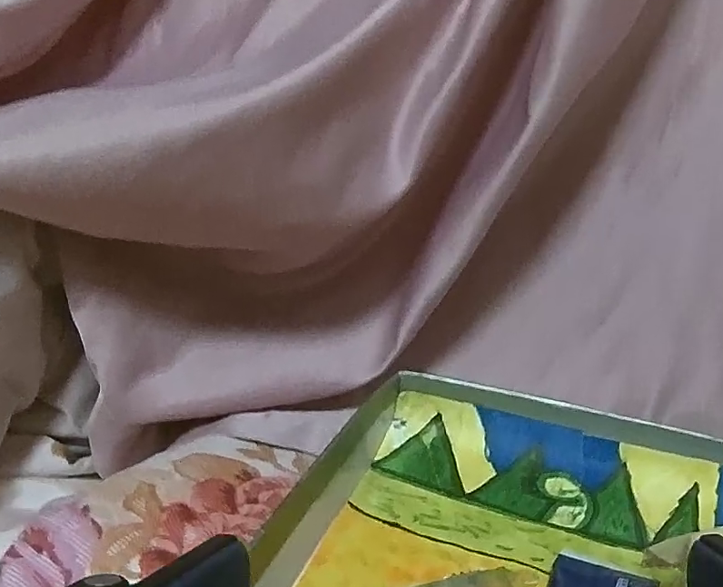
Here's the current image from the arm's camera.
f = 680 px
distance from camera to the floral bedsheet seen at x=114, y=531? Approximately 10.5 inches.
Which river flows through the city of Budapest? The Danube
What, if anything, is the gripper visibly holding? Nothing visible
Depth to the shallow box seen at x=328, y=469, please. Approximately 11.0 inches.
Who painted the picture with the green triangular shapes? The photo does not show who painted it.
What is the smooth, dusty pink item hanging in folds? A draped piece of fabric
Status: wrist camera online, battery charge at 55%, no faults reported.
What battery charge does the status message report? 55%
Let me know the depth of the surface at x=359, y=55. Approximately 12.8 inches.
